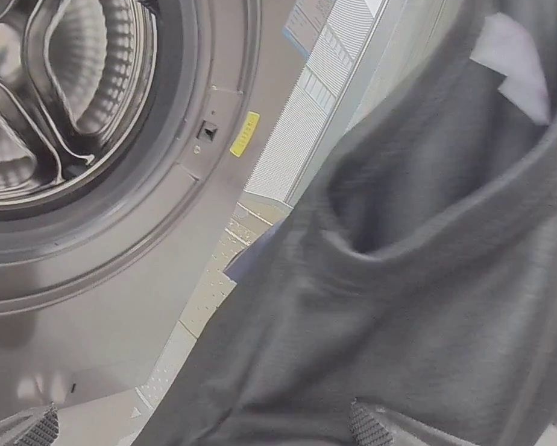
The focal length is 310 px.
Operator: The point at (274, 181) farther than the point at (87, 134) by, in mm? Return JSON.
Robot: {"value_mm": 1483}
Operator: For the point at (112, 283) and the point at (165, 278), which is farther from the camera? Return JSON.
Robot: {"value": "point at (165, 278)"}
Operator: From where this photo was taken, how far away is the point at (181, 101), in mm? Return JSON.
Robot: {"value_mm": 280}
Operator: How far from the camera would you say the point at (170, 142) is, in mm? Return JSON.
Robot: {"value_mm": 293}
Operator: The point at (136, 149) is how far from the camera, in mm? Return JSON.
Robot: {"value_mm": 295}
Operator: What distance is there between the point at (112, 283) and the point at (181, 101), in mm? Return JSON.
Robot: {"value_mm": 211}
